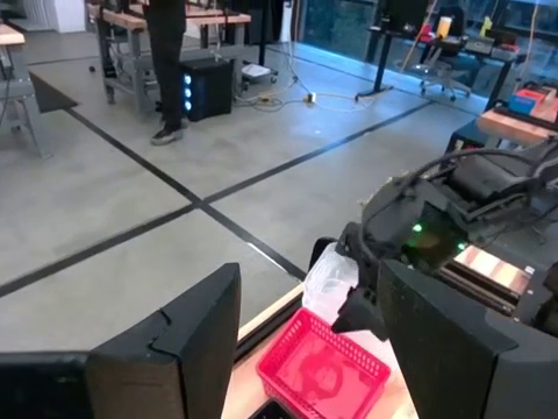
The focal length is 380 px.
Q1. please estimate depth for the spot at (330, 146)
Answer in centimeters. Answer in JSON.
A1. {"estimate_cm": 364.2}

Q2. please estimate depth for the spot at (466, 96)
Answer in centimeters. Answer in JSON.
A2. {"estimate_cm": 504.5}

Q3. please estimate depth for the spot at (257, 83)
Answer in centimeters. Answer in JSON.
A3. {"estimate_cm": 500.5}

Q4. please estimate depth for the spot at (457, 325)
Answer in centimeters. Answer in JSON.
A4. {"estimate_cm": 6.7}

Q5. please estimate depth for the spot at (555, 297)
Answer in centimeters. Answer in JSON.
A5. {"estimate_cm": 69.9}

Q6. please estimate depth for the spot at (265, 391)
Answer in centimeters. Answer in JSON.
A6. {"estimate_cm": 55.6}

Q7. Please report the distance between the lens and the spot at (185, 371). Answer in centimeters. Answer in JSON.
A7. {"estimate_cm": 6.0}

